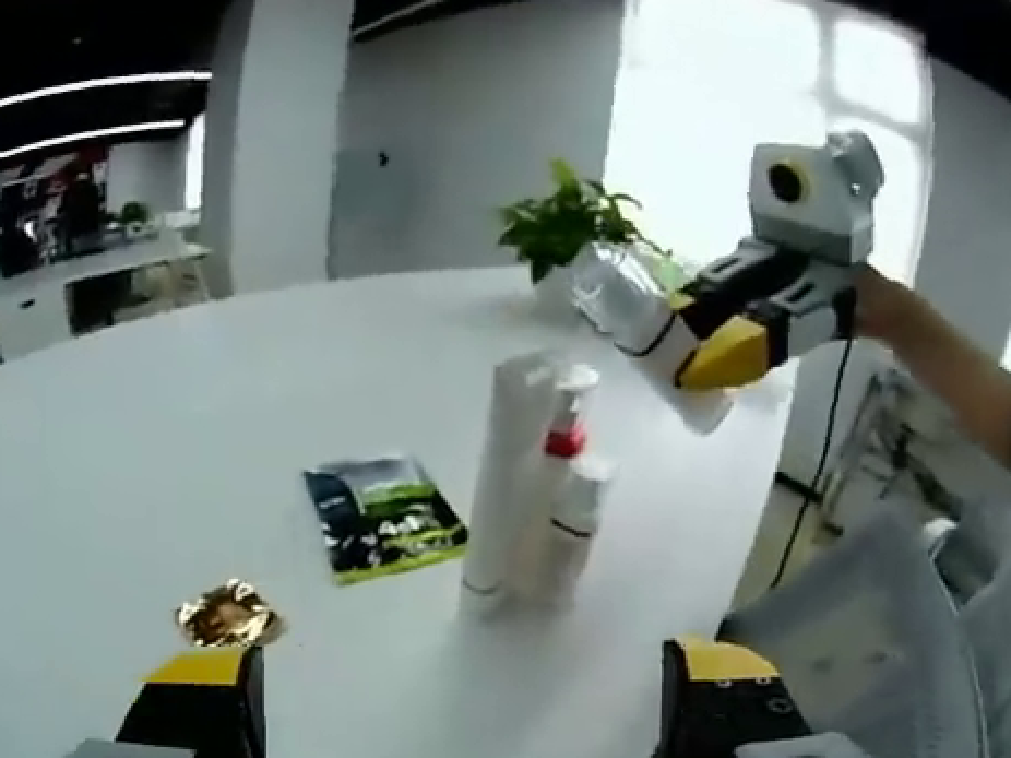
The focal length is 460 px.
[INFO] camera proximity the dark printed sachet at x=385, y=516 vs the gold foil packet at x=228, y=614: the gold foil packet
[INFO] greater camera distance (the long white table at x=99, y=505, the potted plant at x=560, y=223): the potted plant
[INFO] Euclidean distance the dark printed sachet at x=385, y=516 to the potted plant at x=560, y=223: 0.890 metres
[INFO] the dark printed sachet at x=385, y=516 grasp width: 0.112 metres
